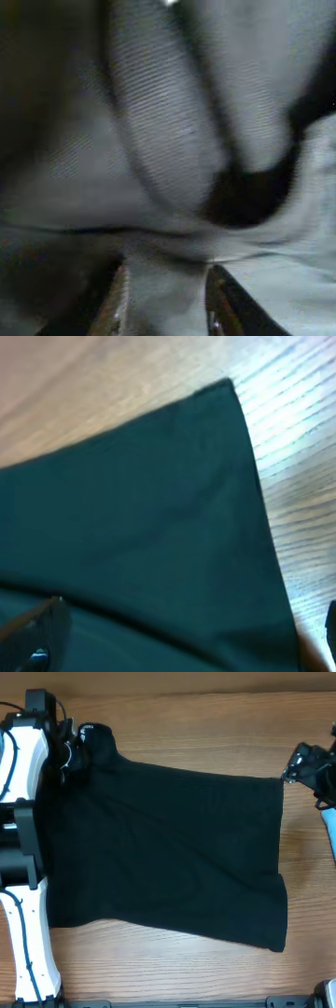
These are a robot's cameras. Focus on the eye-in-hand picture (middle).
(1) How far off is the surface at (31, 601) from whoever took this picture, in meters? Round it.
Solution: 0.39 meters.
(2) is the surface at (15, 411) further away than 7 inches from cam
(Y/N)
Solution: Y
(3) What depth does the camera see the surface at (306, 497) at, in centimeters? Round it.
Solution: Somewhere near 25 centimeters.
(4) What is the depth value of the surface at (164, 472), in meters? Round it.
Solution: It's about 0.30 meters away.
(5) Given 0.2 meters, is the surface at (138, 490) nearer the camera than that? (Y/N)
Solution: N
